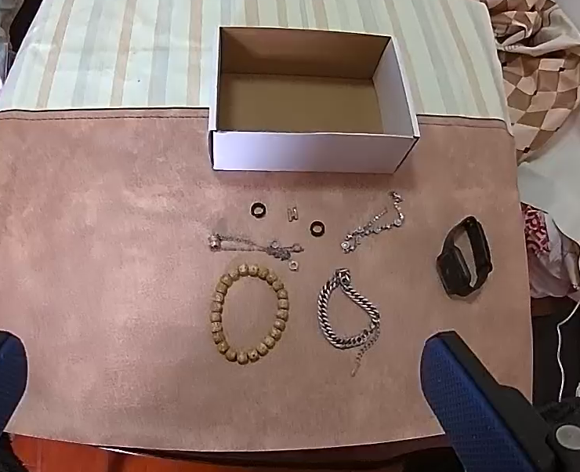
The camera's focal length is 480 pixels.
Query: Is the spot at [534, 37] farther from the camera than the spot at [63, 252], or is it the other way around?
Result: spot at [534, 37]
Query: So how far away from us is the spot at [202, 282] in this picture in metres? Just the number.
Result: 0.408
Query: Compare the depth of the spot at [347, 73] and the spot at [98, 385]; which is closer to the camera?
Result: spot at [98, 385]
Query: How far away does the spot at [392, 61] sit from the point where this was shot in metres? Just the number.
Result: 0.445
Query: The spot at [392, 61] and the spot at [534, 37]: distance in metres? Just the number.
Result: 0.703
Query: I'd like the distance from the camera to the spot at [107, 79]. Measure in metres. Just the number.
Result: 0.464
